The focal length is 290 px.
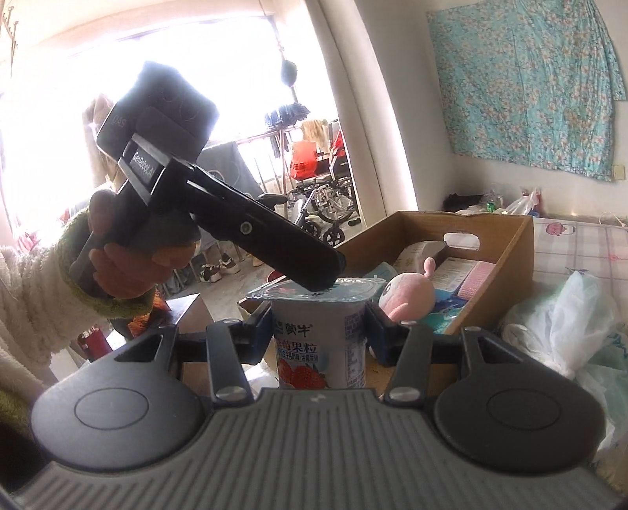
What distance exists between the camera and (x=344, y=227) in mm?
2533

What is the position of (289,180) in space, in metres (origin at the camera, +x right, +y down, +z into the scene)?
(-0.285, -0.573, 2.754)

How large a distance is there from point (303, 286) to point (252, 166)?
2804 millimetres

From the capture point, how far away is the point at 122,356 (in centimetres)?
6.5

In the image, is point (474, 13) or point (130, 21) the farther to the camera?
point (130, 21)

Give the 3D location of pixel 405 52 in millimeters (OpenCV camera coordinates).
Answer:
(585, -1278, 1645)

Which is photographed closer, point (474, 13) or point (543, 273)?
point (543, 273)

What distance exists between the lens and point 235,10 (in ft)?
7.586

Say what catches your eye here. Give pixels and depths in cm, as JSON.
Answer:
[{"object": "cardboard box", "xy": [506, 251], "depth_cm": 34.5}, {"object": "strawberry yogurt cup", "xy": [320, 341], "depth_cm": 11.6}]

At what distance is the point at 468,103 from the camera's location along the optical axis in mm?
1703

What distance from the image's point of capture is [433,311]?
41.1 centimetres

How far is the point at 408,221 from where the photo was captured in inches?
24.54

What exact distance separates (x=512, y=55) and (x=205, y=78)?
8.524 ft

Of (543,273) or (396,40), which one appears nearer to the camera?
(543,273)

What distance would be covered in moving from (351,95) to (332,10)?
65.2cm

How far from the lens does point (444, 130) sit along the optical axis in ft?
6.246

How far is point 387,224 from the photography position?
63.1 centimetres

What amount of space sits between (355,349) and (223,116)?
290.0cm
